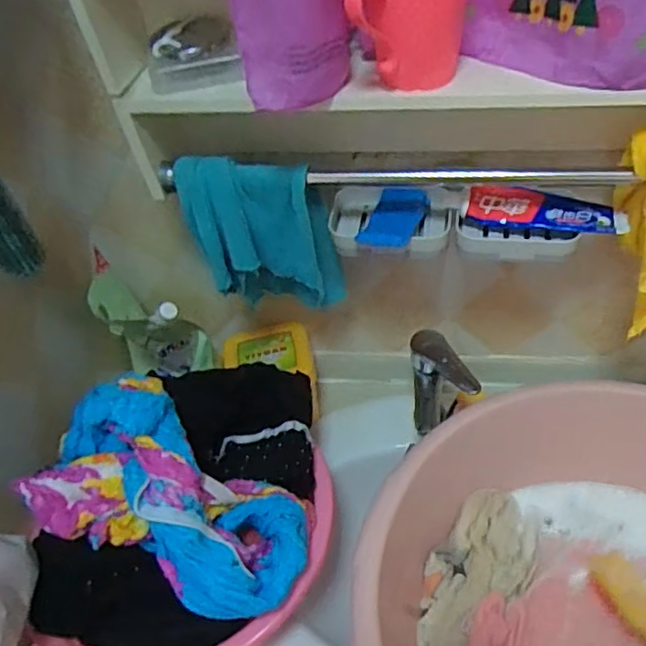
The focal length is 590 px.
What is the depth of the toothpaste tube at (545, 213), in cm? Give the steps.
Endpoints: (463, 208), (626, 216)
Real size ≈ 16.9 cm
Size in pixels = sqrt((626 - 463)^2 + (216 - 208)^2) = 163 px
Depth = focal length * real size / size in pixels = 590 * 16.9 / 163 = 61.2 cm
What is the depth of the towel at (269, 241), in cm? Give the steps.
Endpoints: (172, 164), (345, 295)
Real size ≈ 23.0 cm
Size in pixels = sqrt((345 - 172)^2 + (295 - 164)^2) = 217 px
Depth = focal length * real size / size in pixels = 590 * 23.0 / 217 = 62.5 cm
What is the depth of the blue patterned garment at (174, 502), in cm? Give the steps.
Endpoints: (67, 431), (286, 597)
Real size ≈ 25.8 cm
Size in pixels = sqrt((286 - 67)^2 + (597 - 431)^2) = 275 px
Depth = focal length * real size / size in pixels = 590 * 25.8 / 275 = 55.4 cm
